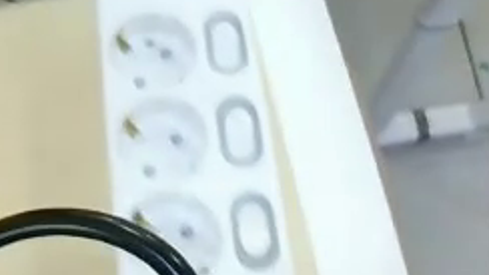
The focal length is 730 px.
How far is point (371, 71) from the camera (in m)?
1.43
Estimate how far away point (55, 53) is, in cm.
35.4
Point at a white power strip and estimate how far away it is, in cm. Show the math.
Position in the image: (187, 109)
Edges: (109, 153), (271, 129)
Size in the image = √((271 - 109)² + (153 - 129)²) = 164 px
Actual size ≈ 6.8 cm
Depth = focal length × actual size / size in the image = 730 × 6.8 / 164 = 30.3 cm
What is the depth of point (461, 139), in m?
1.37
